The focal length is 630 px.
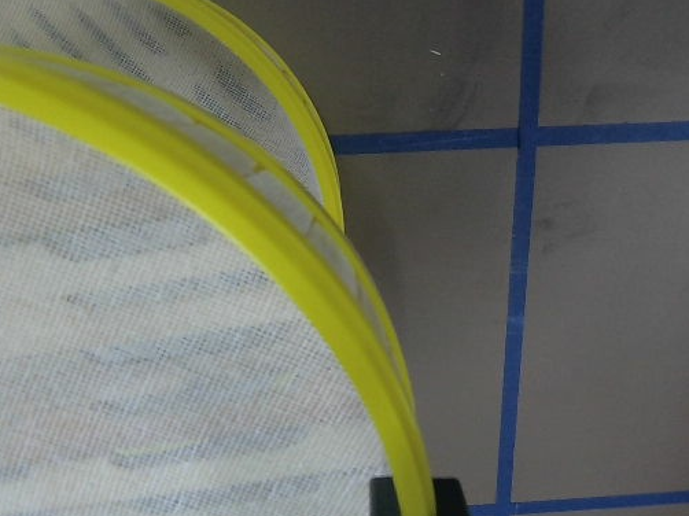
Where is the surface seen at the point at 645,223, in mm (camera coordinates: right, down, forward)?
(163, -19, 338)

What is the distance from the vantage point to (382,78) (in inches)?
12.26

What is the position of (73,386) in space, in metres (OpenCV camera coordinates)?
(-0.065, 0.031, 0.155)

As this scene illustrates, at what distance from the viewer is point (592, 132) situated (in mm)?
321

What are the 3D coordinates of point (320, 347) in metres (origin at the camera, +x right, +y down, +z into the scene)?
(-0.006, 0.021, 0.147)

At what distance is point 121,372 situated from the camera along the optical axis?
0.154 meters

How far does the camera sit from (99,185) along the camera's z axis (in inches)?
5.47

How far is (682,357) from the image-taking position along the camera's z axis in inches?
14.42

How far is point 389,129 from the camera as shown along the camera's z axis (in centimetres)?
32.0

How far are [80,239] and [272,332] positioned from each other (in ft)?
0.155

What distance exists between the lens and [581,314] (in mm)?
356

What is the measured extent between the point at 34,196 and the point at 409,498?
0.102 meters

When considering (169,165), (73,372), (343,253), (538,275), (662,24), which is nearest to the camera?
(169,165)

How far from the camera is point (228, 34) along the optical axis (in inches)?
10.33

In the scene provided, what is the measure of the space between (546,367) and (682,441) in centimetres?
10.9

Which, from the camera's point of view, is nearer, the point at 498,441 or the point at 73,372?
the point at 73,372

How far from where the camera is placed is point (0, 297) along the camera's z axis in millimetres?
149

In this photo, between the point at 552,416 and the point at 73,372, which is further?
the point at 552,416

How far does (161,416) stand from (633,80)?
0.276 m

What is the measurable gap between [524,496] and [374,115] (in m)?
0.258

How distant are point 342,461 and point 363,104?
204mm

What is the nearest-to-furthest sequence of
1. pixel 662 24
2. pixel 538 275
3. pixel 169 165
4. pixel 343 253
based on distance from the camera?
pixel 169 165, pixel 343 253, pixel 662 24, pixel 538 275

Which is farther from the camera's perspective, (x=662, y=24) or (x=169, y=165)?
(x=662, y=24)
